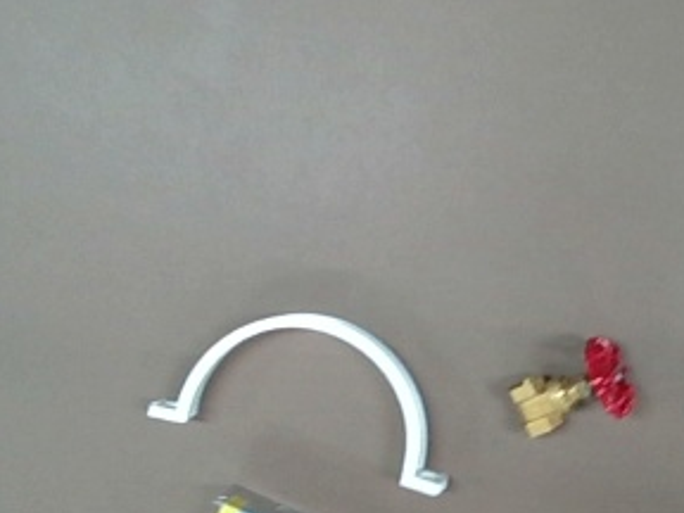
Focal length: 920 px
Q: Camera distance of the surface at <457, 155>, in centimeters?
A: 59.2 centimeters.
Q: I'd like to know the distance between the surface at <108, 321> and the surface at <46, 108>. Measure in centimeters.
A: 14.6 centimeters.
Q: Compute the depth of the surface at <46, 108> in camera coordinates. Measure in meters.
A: 0.646 meters.
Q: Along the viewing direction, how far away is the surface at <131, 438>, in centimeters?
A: 64.2 centimeters.
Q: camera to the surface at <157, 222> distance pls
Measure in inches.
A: 24.9 inches.
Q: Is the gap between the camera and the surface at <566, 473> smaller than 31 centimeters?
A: No.
